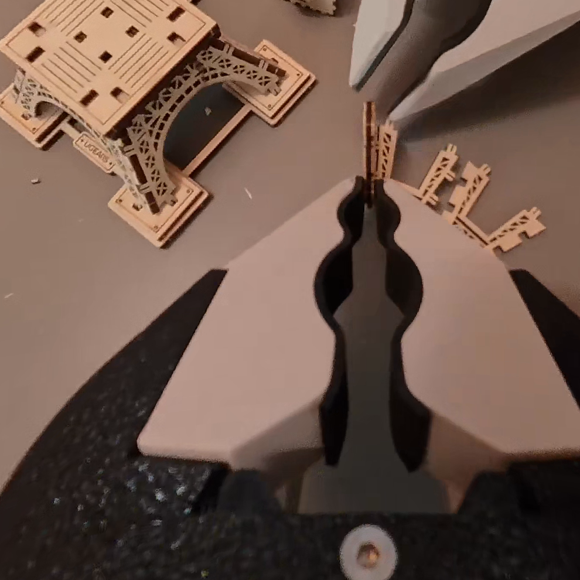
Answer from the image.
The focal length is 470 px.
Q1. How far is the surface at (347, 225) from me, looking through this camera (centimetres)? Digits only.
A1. 11.5

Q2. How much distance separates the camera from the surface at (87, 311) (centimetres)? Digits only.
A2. 17.5

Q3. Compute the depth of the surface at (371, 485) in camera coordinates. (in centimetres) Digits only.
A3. 15.5

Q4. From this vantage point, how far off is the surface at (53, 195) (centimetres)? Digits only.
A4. 18.2

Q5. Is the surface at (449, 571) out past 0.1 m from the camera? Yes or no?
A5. No.

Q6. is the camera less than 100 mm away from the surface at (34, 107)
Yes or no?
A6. No.

